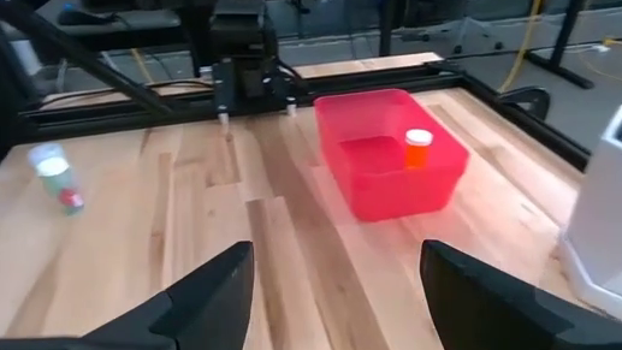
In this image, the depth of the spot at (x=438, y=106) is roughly 25.0 in.
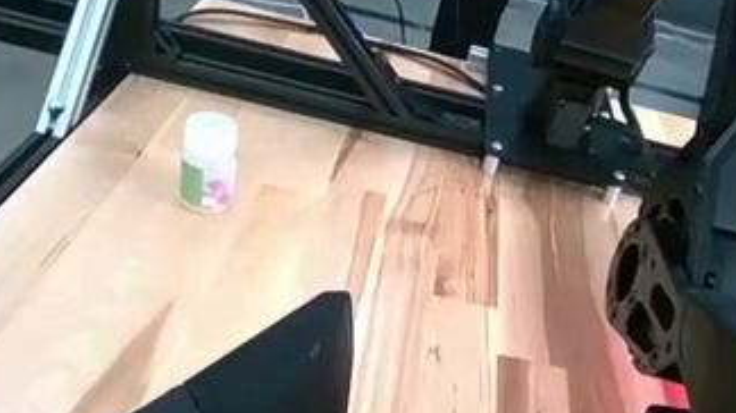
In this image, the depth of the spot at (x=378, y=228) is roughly 20.5 in.
